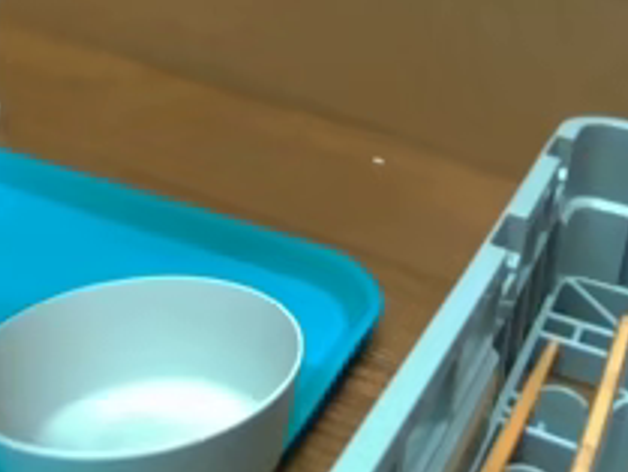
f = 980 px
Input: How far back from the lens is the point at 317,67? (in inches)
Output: 27.9 inches
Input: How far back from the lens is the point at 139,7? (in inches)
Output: 30.6 inches
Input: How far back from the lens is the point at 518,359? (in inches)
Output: 16.8 inches
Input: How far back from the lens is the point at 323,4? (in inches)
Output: 27.1 inches
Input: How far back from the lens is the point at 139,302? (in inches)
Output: 15.7 inches
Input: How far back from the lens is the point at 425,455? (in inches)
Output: 11.2 inches
